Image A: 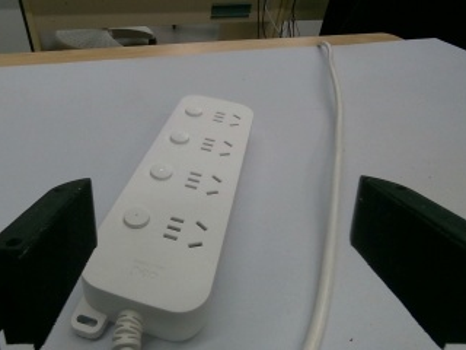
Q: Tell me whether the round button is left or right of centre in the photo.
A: Left
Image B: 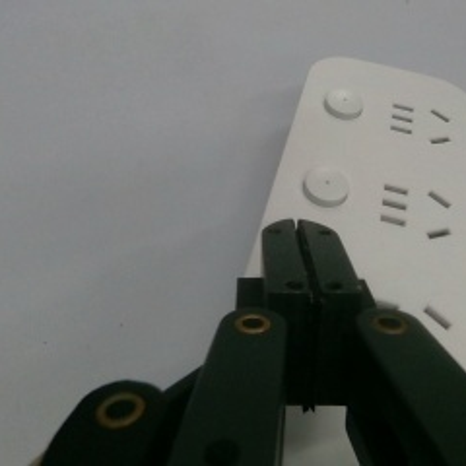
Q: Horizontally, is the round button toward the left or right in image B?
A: Right
